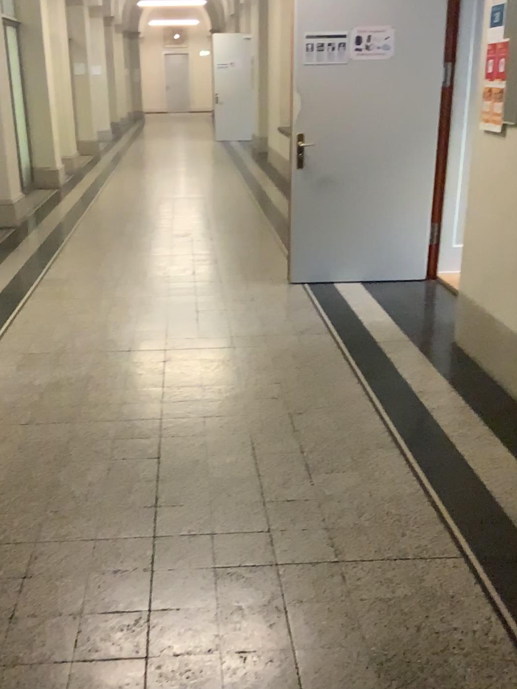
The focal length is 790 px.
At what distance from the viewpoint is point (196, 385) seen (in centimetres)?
399

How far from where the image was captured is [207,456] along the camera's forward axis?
128 inches

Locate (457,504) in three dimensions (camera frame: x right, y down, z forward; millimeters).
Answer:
(721, 583, 2886)

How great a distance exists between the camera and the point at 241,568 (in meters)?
2.51

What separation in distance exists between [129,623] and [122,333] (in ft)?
8.87

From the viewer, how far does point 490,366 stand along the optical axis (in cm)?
411

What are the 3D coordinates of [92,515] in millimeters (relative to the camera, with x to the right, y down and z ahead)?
(-596, 616, 2799)

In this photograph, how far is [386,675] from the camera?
6.72 feet

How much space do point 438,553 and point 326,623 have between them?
0.54m

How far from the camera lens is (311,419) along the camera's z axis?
11.8 ft

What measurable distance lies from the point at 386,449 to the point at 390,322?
179cm

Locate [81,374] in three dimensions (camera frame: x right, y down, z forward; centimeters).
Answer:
(-93, 16, 413)

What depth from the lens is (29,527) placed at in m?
2.73

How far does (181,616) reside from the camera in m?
2.27

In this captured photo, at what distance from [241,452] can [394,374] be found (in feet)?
3.86

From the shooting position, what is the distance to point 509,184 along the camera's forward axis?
381 centimetres
